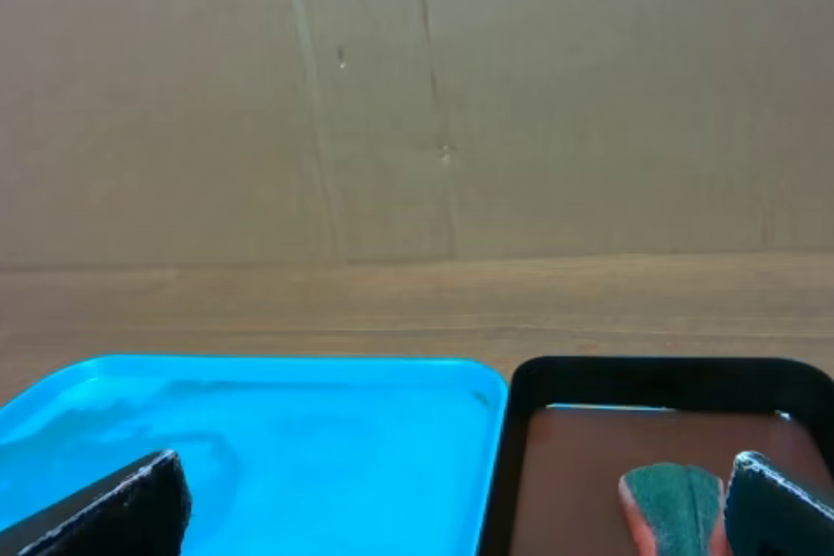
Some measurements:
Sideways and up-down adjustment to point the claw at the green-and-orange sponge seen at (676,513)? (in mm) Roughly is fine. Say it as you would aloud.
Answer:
right one hundred eight millimetres / down one hundred forty-seven millimetres
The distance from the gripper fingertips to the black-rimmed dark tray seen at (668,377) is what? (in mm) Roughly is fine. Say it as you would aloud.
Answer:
three hundred five millimetres
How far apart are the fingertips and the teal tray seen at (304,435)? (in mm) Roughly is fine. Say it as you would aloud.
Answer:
three hundred thirty-three millimetres
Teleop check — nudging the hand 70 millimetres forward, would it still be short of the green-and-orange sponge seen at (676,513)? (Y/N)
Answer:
Y
